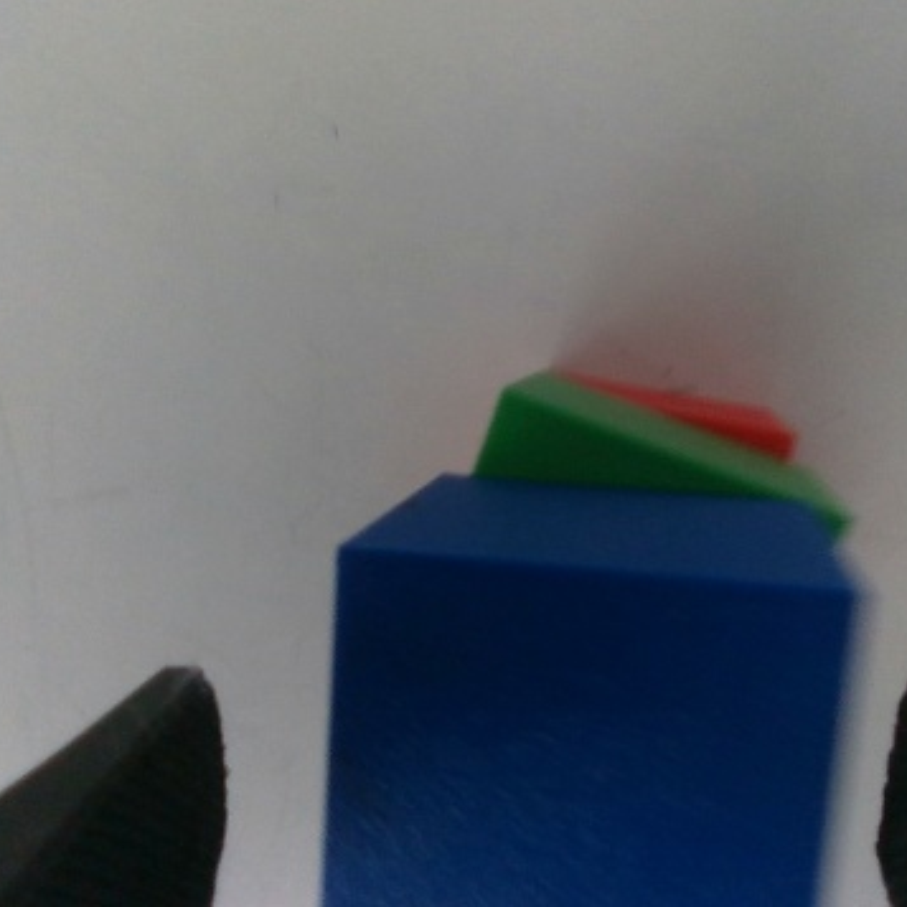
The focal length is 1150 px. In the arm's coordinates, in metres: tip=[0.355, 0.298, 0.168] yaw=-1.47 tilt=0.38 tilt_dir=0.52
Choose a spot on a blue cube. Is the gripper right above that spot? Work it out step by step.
Blue cube: pixel (590, 705)
Spot straight below the gripper: (559, 726)
Gap right in the image ≈ 0.004 m
Gap up in the image ≈ 0.003 m
Image right, in the arm's axes = (cos(yaw), sin(yaw)) = (cos(-1.47), sin(-1.47)) = (0.101, -0.995)
Image up, in the arm's axes = (-sin(yaw), cos(yaw)) = (0.995, 0.101)
Move = gap right * image right + gap up * image up = 0.004 * (0.101, -0.995) + 0.003 * (0.995, 0.101) = (0.003, -0.004) m
Target = tip + move = (0.355, 0.298) + (0.003, -0.004) = (0.358, 0.294) m
Length of the move = sqrt(0.003^2 + (-0.004)^2) = 0.005 m
Lined up (within 0.02 m)? 0.005 < 0.02, so yes
